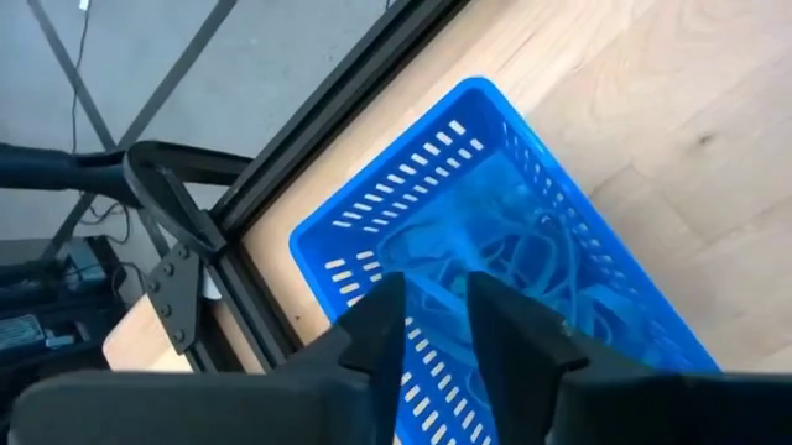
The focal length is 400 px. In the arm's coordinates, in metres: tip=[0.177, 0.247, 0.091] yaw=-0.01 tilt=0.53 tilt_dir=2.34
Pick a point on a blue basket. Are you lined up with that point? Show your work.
Blue basket: at (463, 203)
Going straight down, the gripper lands at: (497, 268)
Offset right in the image ≈ -0.016 m
Offset up in the image ≈ 0.034 m
Image right, in the arm's axes = (cos(yaw), sin(yaw)) = (cos(-0.01), sin(-0.01)) = (1.000, -0.010)
Image up, in the arm's axes = (-sin(yaw), cos(yaw)) = (0.010, 1.000)
Move = offset right · image right + offset up · image up = -0.016 · (1.000, -0.010) + 0.034 · (0.010, 1.000) = (-0.016, 0.034) m
New position = tip + move = (0.177, 0.247) + (-0.016, 0.034) = (0.161, 0.281) m
Distance to move = √((-0.016)² + 0.034²) = 0.038 m
Lined up (within 0.02 m)? 0.038 ≥ 0.02, so no
